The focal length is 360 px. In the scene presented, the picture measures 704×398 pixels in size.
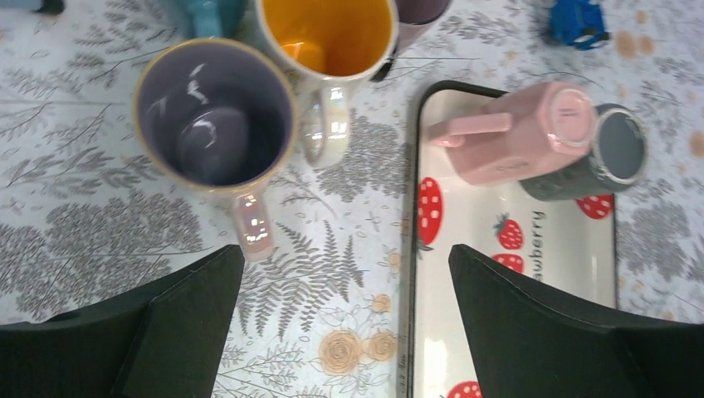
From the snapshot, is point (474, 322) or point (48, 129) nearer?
point (474, 322)

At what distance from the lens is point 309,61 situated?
325mm

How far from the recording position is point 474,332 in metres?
0.121

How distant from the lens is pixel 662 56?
48.8cm

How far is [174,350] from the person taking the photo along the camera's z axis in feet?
0.297

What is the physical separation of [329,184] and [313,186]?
0.015 m

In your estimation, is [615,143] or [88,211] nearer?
[88,211]

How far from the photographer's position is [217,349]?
0.394ft

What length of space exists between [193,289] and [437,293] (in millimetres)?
289

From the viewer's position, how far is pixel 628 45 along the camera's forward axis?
1.542 ft

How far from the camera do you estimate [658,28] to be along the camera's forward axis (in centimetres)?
49.0

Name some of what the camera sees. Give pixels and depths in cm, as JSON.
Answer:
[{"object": "lavender-lined mug", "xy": [214, 124], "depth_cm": 29.9}, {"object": "floral bench", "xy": [83, 215], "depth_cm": 26.9}, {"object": "strawberry tray", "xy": [413, 207], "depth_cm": 33.7}, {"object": "grey mug", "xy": [621, 148], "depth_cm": 32.5}, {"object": "orange-lined mug", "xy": [332, 37], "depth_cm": 29.9}, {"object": "pink mug", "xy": [519, 137], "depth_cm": 28.3}]

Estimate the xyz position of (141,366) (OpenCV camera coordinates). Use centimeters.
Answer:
(-4.6, 3.5, 7.6)

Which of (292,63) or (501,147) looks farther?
(501,147)

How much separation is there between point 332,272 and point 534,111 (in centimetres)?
21.3

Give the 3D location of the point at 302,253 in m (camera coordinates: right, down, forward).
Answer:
(-0.045, 0.045, 0.318)

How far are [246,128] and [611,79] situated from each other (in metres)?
0.461

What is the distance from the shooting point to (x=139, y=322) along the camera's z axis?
7.5cm
